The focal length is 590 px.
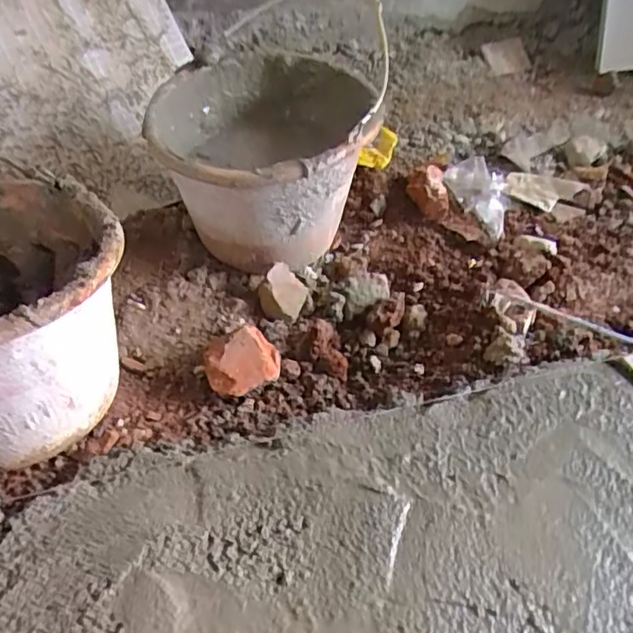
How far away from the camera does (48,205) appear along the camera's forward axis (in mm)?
604

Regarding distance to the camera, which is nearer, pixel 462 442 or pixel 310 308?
pixel 462 442

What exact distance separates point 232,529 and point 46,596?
144 millimetres

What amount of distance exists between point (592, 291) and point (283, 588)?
0.542 m

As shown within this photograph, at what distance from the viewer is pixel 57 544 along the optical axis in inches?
18.58

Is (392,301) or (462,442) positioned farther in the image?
(392,301)

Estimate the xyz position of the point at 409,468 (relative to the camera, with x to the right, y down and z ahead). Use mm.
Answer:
(83, 135, 523)

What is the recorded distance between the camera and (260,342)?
0.660 meters

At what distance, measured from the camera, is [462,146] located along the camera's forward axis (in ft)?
3.421

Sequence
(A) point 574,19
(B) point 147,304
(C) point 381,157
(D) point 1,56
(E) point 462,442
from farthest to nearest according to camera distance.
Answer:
(A) point 574,19
(C) point 381,157
(D) point 1,56
(B) point 147,304
(E) point 462,442

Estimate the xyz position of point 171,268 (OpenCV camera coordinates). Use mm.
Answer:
(-188, -63, 765)

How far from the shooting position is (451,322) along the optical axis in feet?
2.308

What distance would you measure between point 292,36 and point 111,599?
4.258ft

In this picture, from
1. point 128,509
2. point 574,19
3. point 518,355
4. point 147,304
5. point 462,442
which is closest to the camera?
point 128,509

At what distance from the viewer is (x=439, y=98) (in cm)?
120.6

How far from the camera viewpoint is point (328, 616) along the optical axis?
43.0 centimetres

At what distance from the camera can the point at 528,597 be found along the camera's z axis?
0.438 m

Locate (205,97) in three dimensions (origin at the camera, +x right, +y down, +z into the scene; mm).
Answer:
(-145, -286, 768)

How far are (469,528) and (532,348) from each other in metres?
0.249

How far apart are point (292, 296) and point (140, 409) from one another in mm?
225

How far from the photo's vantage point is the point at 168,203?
34.33 inches

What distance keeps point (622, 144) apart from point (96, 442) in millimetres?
971

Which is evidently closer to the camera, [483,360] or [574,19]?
[483,360]
